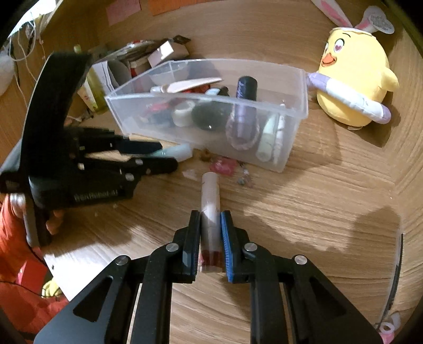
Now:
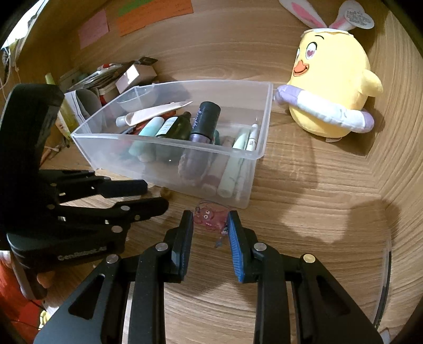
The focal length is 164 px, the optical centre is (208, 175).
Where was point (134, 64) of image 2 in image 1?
[168, 41]
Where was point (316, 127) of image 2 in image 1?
[341, 113]
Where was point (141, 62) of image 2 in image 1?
[175, 40]
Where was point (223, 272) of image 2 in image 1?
[261, 228]
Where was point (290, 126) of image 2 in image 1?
[316, 111]
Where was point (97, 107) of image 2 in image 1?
[127, 78]
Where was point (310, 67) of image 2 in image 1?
[337, 60]
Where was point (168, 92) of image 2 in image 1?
[201, 69]
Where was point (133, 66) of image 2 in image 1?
[167, 43]
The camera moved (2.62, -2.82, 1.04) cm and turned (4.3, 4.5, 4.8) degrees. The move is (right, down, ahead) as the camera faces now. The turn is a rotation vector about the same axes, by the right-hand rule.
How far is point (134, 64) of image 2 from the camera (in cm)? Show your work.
In image 1: (168, 41)
Lens distortion: too large to triangulate
Estimated depth ≈ 26.1 cm
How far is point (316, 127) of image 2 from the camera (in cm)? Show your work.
In image 1: (341, 113)
Lens distortion: too large to triangulate
Estimated depth ≈ 17.5 cm
